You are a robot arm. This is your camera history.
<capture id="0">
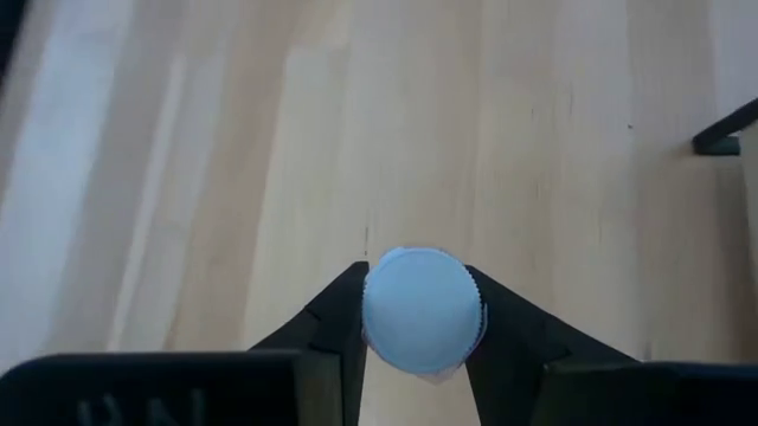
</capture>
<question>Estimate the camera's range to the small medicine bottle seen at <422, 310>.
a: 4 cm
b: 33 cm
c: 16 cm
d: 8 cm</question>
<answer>d</answer>
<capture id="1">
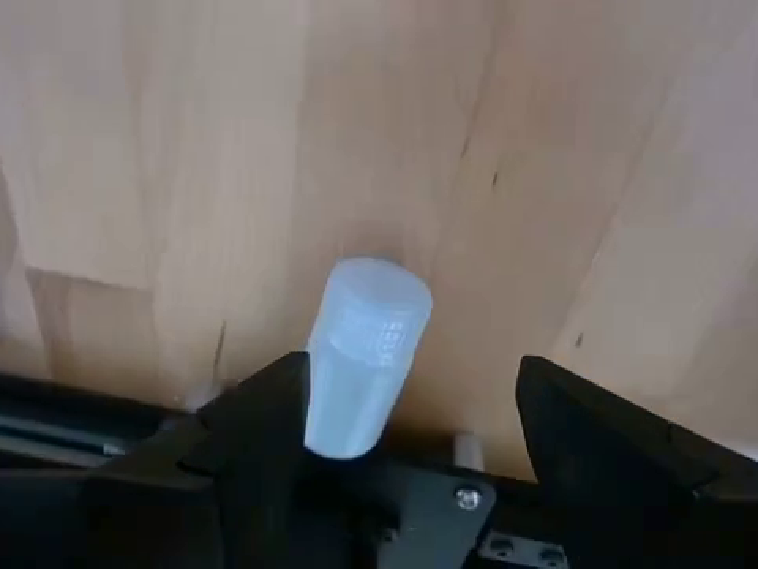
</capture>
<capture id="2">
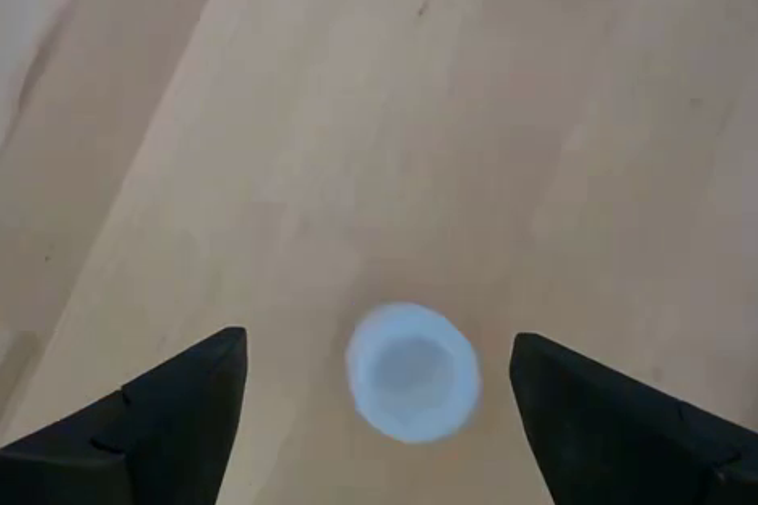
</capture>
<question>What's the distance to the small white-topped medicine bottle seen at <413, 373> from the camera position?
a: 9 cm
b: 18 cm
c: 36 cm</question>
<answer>b</answer>
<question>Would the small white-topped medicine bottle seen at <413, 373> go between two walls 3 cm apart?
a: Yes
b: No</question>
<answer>b</answer>
